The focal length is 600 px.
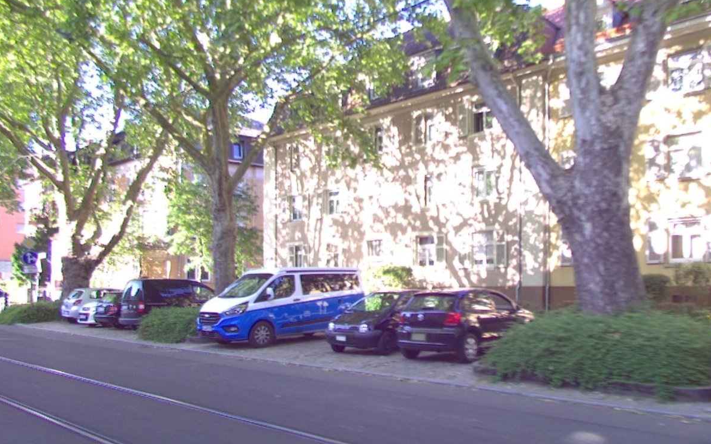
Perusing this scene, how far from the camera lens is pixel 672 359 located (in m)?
7.71

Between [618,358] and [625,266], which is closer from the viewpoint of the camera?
[618,358]

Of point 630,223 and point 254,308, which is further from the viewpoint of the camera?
point 254,308

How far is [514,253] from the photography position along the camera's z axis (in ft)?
81.0

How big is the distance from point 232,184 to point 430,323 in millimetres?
9974

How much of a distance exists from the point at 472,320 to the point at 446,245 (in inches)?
634

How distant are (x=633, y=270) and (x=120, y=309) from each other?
17094 mm

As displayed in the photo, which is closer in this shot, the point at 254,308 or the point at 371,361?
the point at 371,361

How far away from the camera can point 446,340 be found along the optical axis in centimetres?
1120

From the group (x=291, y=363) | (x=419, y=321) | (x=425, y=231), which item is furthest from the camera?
(x=425, y=231)

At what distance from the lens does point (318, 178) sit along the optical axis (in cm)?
3442

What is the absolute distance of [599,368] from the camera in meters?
8.30

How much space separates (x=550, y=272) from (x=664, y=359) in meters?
16.3

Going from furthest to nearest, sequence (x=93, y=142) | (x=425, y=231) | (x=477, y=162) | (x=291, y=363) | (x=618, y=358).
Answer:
(x=93, y=142)
(x=425, y=231)
(x=477, y=162)
(x=291, y=363)
(x=618, y=358)

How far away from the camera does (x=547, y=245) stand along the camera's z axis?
77.9ft

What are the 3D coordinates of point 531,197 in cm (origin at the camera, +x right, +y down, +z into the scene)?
(726, -101, 2425)

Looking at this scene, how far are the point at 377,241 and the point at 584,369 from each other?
879 inches

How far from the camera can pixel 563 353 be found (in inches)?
345

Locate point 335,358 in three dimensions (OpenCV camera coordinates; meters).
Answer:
(-0.42, 2.88, 12.93)

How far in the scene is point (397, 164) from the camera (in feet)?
98.4

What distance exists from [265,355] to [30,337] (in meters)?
11.5

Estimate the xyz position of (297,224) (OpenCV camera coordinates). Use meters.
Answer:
(-3.35, 0.19, 35.52)

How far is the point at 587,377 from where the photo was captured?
8.33 metres
